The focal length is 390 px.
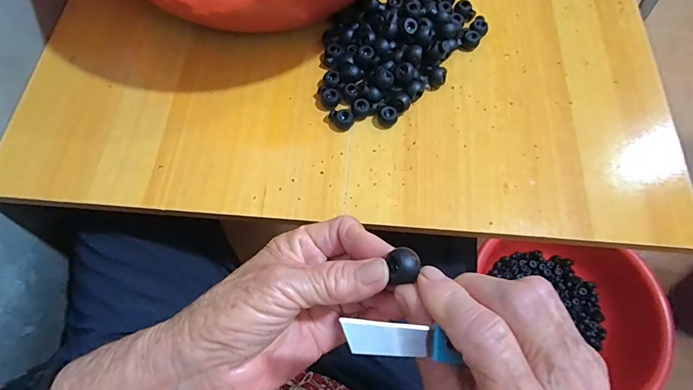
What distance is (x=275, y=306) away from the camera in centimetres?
19.7

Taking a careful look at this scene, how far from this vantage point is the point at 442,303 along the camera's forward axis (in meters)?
0.175

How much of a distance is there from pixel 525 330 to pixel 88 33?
45.3 centimetres

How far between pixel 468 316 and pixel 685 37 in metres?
1.367

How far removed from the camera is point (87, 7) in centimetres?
39.6

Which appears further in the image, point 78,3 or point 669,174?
point 78,3

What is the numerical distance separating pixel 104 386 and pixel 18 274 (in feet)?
0.834

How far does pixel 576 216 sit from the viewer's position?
0.327 meters

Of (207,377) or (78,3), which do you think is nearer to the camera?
(207,377)

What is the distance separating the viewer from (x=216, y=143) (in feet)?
1.124

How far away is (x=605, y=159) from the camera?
34.9 centimetres

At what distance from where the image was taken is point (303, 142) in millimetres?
347

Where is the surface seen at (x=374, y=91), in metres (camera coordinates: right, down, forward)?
(0.025, -0.093, 0.351)

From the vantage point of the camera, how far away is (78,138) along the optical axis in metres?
0.340

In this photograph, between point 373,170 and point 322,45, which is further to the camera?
point 322,45

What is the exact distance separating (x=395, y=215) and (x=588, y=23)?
30.1 centimetres

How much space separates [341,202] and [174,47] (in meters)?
0.231

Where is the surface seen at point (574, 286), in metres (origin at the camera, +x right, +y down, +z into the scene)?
(0.467, 0.188, 0.801)

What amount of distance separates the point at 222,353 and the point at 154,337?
0.039 metres

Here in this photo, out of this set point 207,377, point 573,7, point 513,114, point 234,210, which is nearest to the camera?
point 207,377

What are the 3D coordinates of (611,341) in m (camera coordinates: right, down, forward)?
(0.501, 0.278, 0.743)

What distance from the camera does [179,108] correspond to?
356mm

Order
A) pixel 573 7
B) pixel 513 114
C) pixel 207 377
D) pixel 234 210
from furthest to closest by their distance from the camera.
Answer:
pixel 573 7 > pixel 513 114 > pixel 234 210 > pixel 207 377
